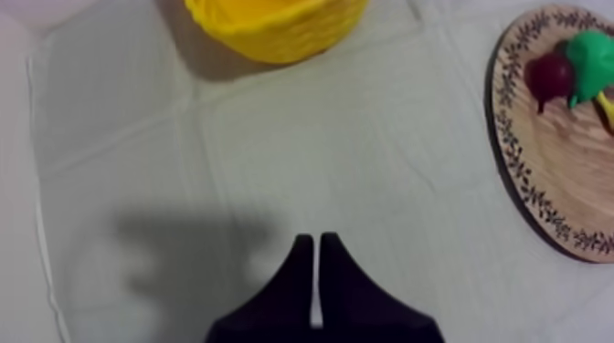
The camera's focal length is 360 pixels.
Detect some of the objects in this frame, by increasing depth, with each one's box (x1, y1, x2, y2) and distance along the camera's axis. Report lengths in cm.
1. yellow basket: [185, 0, 367, 64]; 26.1 cm
2. toy beet: [566, 31, 614, 108]; 27.8 cm
3. toy beet: [525, 53, 575, 113]; 29.7 cm
4. round wooden board: [485, 5, 614, 263]; 31.3 cm

